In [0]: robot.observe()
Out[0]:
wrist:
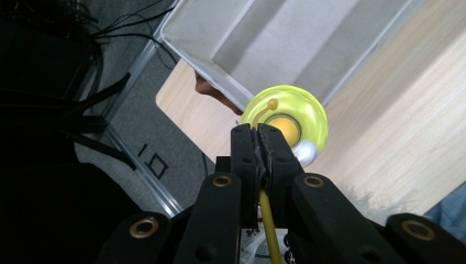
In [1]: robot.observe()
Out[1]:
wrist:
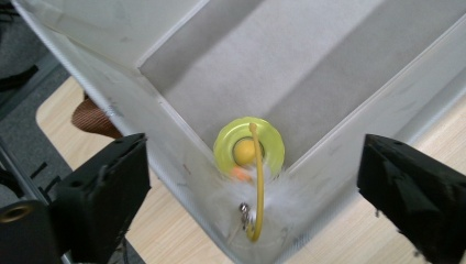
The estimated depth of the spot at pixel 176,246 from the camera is 0.34 m.
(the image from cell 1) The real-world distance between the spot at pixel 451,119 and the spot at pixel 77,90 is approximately 0.55 m.
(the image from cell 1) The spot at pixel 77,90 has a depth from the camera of 0.38 m.
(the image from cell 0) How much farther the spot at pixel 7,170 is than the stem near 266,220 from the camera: 1.01 m.
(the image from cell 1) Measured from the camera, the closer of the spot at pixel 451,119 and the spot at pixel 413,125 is the spot at pixel 413,125.
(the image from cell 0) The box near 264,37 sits 0.52 m from the camera.
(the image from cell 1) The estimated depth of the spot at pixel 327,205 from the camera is 0.15 m.
